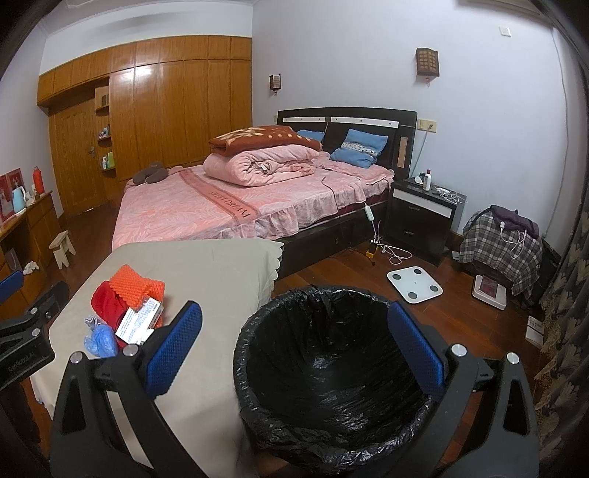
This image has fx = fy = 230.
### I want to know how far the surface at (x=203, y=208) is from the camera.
It's roughly 1062 millimetres from the lens.

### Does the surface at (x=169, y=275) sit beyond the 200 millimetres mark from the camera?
yes

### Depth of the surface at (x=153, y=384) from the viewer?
Around 62 millimetres.

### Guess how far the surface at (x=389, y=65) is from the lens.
I'd say 1360 millimetres.

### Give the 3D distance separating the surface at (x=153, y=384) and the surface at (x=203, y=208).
Just about 1101 millimetres.

